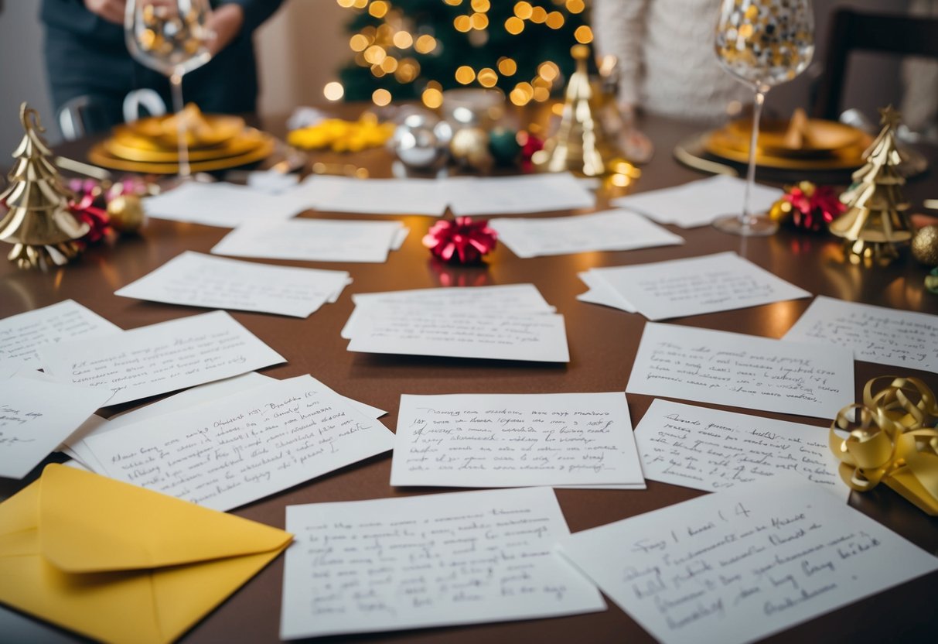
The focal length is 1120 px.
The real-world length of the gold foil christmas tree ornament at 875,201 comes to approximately 13.7 centimetres.
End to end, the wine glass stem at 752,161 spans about 13.6 centimetres.
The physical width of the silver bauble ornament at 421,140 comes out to 6.9 centimetres.
